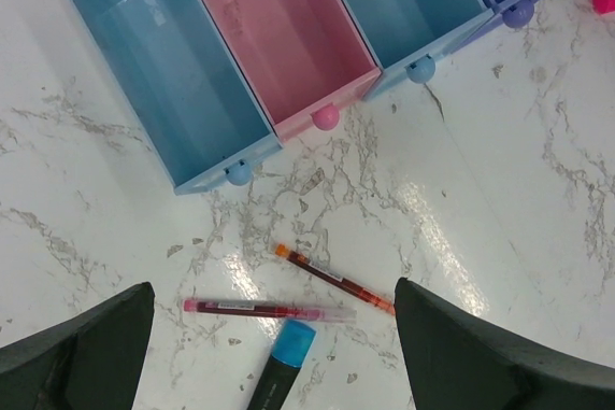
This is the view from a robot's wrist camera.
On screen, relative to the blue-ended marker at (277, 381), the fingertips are higher.
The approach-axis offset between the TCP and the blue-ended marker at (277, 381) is 4.8 cm.
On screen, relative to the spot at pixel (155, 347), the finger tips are higher.
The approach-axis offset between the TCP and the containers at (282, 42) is 24.4 cm.
